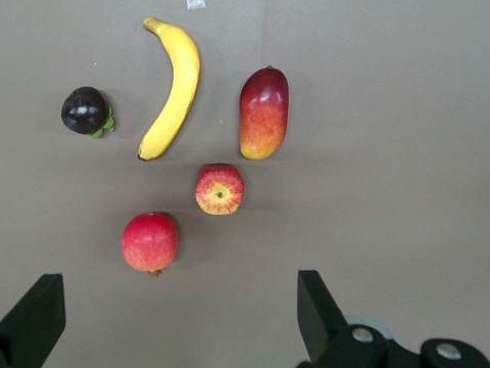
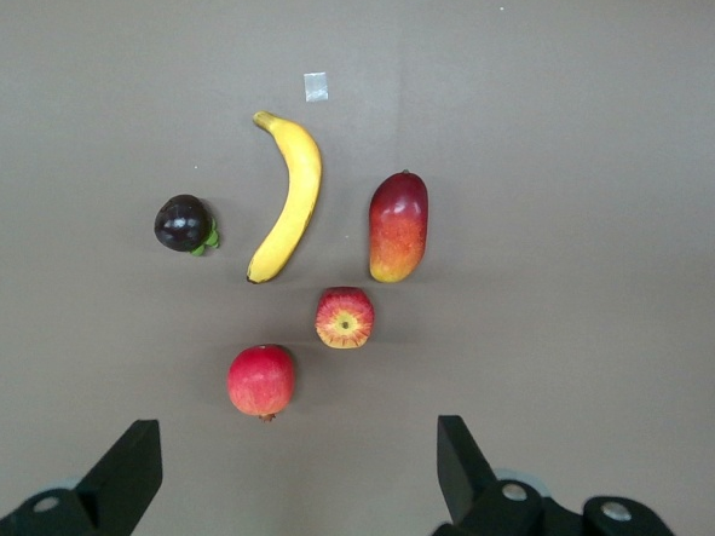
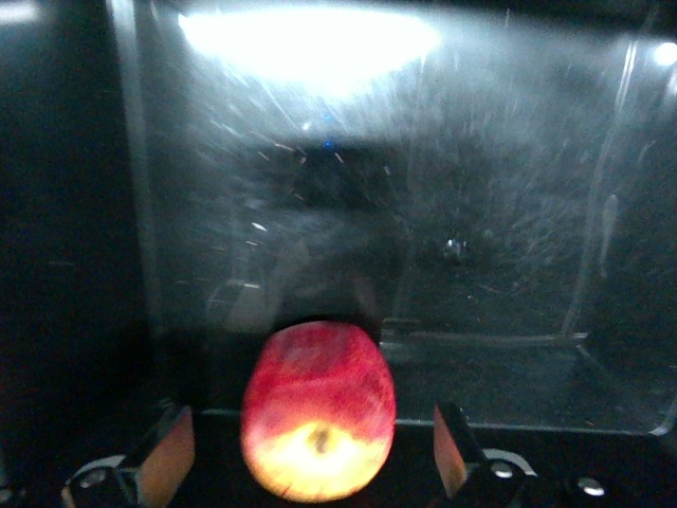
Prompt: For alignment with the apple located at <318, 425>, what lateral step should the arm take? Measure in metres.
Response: 0.001 metres to the right

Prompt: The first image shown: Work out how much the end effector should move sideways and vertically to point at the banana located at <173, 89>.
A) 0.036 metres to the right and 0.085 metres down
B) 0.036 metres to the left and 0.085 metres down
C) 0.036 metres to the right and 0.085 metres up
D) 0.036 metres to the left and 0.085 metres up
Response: D)

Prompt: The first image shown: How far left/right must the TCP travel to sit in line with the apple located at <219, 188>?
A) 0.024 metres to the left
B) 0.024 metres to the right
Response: B)

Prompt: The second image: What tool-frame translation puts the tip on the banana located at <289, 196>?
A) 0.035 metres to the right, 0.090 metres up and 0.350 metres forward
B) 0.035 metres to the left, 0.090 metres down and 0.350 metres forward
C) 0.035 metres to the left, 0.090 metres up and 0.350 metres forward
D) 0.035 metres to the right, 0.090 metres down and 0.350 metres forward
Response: C)

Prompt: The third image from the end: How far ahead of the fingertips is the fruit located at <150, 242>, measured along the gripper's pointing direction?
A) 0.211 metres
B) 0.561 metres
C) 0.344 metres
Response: C)

